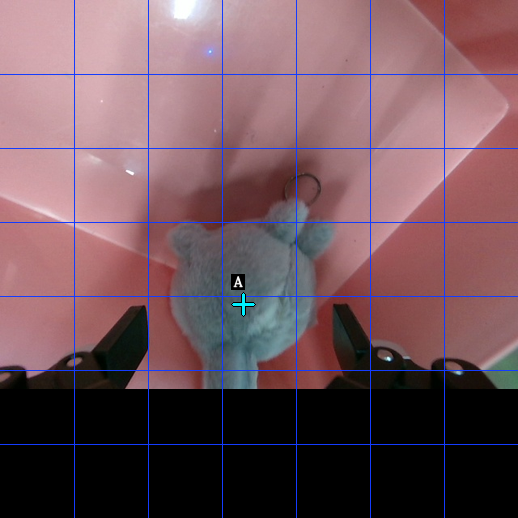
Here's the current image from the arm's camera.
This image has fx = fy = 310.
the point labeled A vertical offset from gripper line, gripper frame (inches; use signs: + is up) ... 0.1
